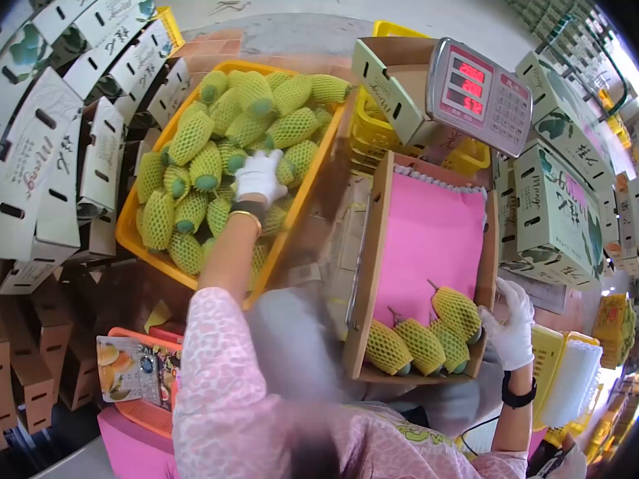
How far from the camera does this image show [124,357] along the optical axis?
453mm

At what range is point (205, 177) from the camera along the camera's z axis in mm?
438

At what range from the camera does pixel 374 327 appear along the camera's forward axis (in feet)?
1.380

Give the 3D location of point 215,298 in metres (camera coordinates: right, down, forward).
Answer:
(-0.113, 0.065, 0.246)

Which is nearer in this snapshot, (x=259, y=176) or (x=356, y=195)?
(x=259, y=176)

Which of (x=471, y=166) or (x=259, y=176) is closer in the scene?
(x=259, y=176)

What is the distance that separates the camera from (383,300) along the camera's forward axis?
0.495 meters

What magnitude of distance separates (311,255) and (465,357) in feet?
1.740

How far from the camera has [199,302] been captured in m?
0.238

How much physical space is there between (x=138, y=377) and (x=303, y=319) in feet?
1.896

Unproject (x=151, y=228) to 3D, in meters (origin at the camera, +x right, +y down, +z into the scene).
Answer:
(-0.323, -0.022, 0.391)

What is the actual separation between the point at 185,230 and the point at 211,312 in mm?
286

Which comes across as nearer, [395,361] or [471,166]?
[395,361]

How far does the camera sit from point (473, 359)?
385mm

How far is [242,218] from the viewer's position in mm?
352

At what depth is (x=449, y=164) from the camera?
0.614 metres

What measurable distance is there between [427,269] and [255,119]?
0.495m

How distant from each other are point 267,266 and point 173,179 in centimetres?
25.9

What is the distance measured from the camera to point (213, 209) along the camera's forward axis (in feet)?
1.630

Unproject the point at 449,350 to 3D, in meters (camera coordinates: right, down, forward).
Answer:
(0.261, 0.218, 0.401)

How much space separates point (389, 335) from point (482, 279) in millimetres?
237
